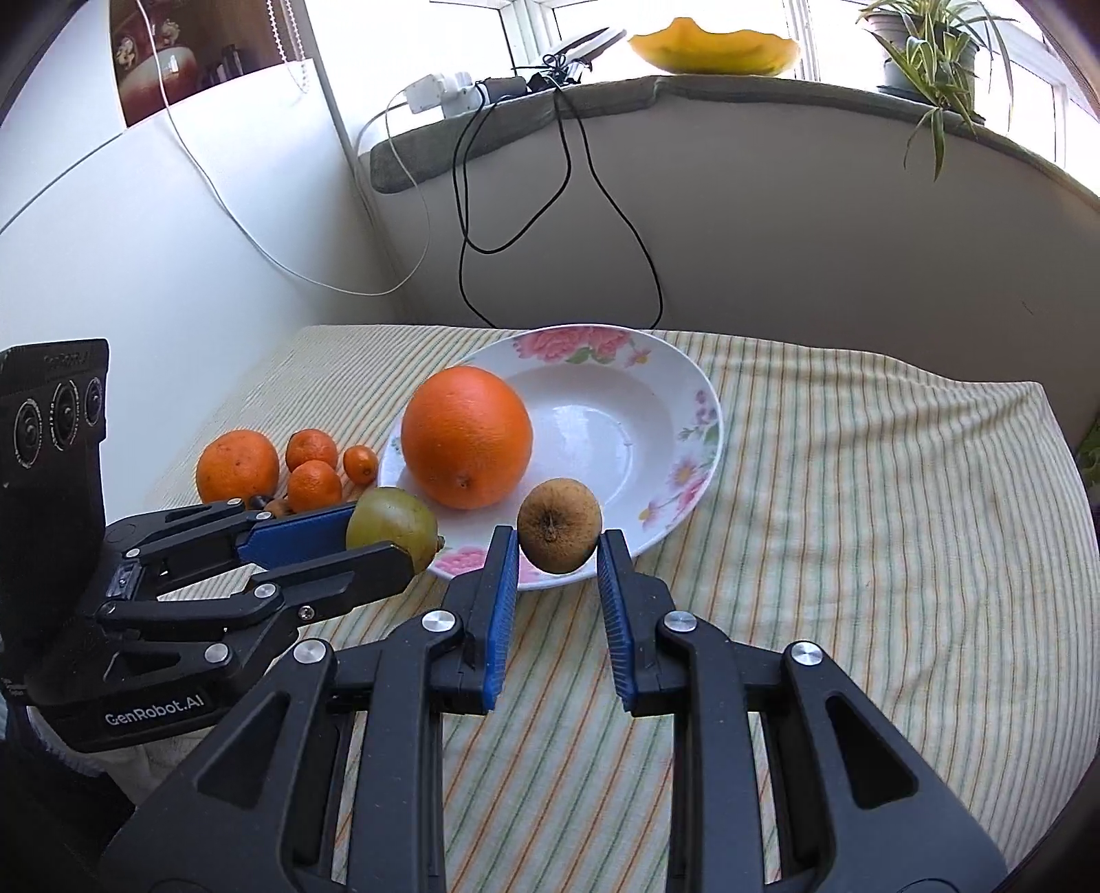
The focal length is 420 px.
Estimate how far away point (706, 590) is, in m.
0.162
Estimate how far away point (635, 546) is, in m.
0.153
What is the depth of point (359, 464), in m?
0.247
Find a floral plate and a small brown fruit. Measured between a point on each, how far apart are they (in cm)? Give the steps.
Floral plate: at (624, 413), depth: about 23.7 cm
Small brown fruit: at (559, 522), depth: about 11.4 cm
Gap across the image: about 5.3 cm
Depth gap = 23.7 - 11.4 = 12.3 cm
Straight-line distance = sqrt(gap across the image^2 + depth gap^2) = sqrt(5.3^2 + 12.3^2) = 13.4 cm
